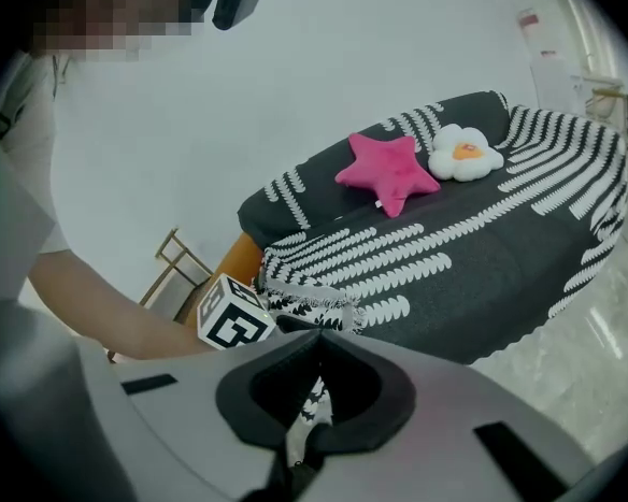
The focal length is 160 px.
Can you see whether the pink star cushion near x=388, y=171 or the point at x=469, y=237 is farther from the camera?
pink star cushion near x=388, y=171
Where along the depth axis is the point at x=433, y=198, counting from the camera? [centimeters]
44.8
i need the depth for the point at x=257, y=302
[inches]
7.5
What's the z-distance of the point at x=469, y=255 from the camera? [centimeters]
26.2
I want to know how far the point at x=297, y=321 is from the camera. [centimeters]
27.2
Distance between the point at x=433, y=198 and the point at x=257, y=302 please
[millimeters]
587
